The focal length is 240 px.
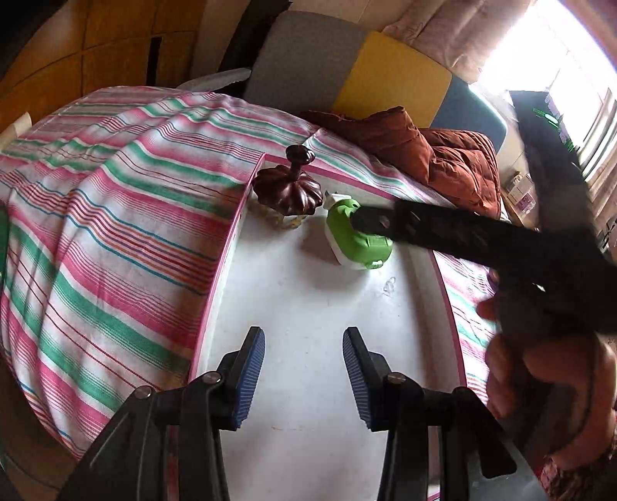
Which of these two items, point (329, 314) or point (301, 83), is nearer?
point (329, 314)

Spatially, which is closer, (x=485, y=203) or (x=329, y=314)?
(x=329, y=314)

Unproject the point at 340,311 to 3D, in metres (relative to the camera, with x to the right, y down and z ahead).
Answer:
(0.028, 0.033, 0.176)

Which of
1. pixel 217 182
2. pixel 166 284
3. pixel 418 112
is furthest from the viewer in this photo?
pixel 418 112

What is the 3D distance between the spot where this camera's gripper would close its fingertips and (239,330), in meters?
0.043

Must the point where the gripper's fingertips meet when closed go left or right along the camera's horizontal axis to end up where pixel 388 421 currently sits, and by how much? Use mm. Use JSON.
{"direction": "right", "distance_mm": 28}

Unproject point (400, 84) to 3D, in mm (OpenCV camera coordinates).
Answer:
(371, -704, 643)

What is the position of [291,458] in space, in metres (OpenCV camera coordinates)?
(-0.007, 0.112, 0.106)

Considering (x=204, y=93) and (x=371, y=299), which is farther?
(x=204, y=93)

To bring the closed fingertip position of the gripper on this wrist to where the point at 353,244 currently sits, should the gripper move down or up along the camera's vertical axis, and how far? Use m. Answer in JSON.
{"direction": "up", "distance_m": 0.054}

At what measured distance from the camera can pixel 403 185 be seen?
1.137 ft

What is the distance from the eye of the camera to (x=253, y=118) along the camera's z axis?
1.120 ft

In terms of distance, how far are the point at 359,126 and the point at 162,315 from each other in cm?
40.9

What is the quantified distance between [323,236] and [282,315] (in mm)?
90

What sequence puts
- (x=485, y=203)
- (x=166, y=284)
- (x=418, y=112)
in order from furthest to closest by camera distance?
(x=418, y=112) → (x=485, y=203) → (x=166, y=284)

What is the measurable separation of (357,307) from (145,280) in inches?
6.42

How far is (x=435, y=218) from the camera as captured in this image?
8.4 centimetres

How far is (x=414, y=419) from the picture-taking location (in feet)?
0.180

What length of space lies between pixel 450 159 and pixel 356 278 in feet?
1.582

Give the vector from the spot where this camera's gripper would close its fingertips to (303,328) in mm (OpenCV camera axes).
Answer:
(0, 7, 28)

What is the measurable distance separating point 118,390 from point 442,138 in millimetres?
806

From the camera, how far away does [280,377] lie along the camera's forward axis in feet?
0.441

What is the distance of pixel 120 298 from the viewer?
12.8cm

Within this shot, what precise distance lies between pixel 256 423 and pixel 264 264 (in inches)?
4.46

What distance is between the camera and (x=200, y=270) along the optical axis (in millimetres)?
164

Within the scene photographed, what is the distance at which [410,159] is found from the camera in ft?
1.207

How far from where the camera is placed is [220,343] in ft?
0.441
